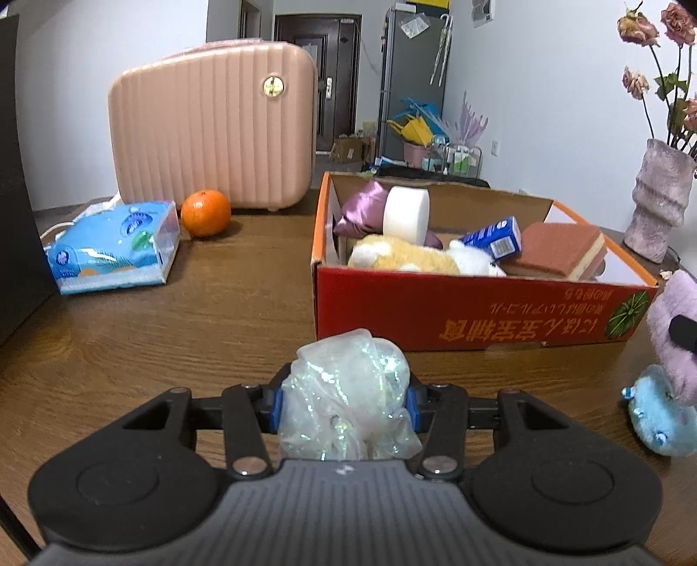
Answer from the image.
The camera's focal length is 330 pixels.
[request] Where along the depth axis is point [156, 123], counting from the camera? (Unit: inches) Roughly is fine. Number only.
[reply] 13
[request] Compute the depth of point [574, 416] in camera coordinates. (Unit: inches) Roughly is fine. Number only.
[reply] 7
[request] What's the camera's distance to point [524, 134]? (Unit: inches) Roughly is fine. Number only.
[reply] 50
[request] Point [132, 379] is how far from point [505, 170]? (Unit: inches) Roughly is fine. Number only.
[reply] 70
[request] Which is the far one, point [178, 208] or point [132, 379]?
[reply] point [178, 208]
[request] is point [574, 384] more distant from the lens than point [505, 170]
[reply] No
[request] How far apart are point [178, 208] and point [524, 134] in real space, point to point? (Unit: inches) Roughly is fine. Number only.
[reply] 60
